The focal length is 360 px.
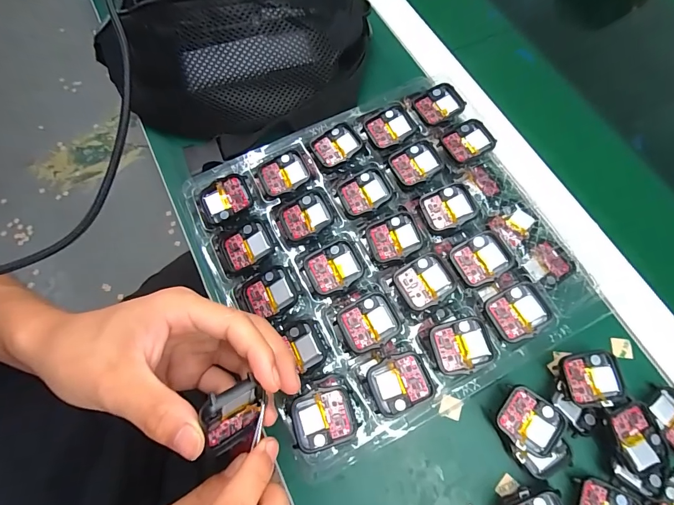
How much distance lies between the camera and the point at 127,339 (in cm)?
20.3

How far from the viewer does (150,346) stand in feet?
0.672

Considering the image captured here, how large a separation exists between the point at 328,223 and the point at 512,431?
0.686 feet

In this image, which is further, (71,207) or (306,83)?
(71,207)

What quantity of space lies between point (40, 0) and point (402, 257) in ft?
6.181

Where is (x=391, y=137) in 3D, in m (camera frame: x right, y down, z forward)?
(0.051, -0.108, 0.341)

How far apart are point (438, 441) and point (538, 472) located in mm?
69

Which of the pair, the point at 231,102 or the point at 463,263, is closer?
the point at 463,263

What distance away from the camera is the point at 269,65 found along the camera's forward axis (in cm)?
33.4

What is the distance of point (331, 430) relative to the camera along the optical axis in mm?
255

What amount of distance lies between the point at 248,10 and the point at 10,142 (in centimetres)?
136.4

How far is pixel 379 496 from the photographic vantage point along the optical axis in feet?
0.862

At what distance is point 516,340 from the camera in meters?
0.276

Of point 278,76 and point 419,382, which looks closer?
point 419,382

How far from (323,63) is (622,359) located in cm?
36.7

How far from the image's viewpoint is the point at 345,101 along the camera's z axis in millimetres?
362

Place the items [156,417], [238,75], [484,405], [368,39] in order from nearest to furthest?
[156,417], [484,405], [238,75], [368,39]

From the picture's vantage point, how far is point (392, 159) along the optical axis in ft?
1.094

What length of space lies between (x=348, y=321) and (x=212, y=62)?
25.4 centimetres

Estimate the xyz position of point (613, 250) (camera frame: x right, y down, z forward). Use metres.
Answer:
(0.251, -0.002, 0.331)

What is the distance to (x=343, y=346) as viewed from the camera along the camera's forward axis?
282 millimetres

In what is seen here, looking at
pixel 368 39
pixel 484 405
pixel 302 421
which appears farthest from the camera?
pixel 368 39

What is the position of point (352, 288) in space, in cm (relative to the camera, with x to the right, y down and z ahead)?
(1.3, 2.8, 29.0)
